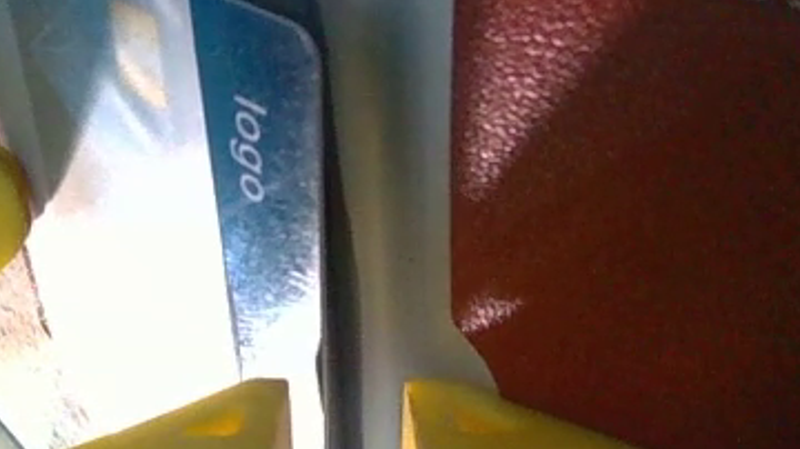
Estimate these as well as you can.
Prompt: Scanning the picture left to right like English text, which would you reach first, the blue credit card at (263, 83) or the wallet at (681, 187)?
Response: The blue credit card.

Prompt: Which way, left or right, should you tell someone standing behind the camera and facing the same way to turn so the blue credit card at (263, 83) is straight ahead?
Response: Left.

